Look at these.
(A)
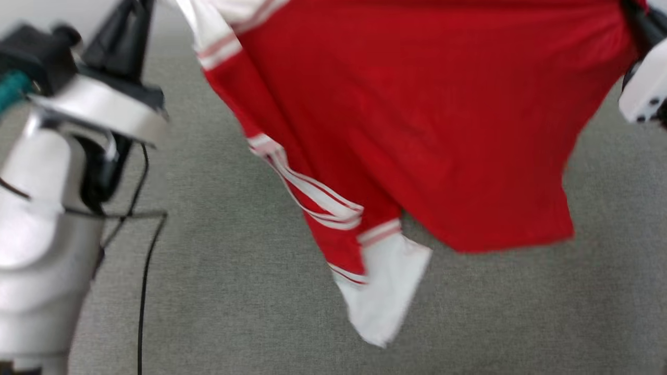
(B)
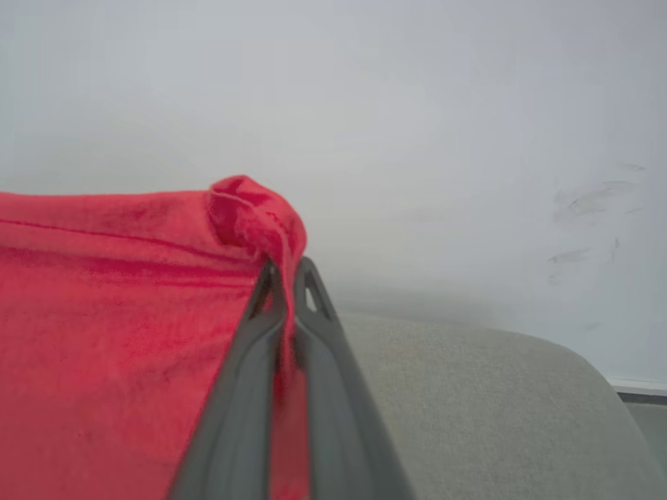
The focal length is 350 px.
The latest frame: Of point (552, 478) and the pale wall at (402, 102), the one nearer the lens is point (552, 478).
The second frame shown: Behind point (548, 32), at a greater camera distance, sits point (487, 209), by 0.13 m.
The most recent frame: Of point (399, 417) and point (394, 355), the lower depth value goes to point (399, 417).
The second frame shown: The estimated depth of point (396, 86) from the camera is 0.38 m.
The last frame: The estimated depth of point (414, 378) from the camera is 0.37 m.
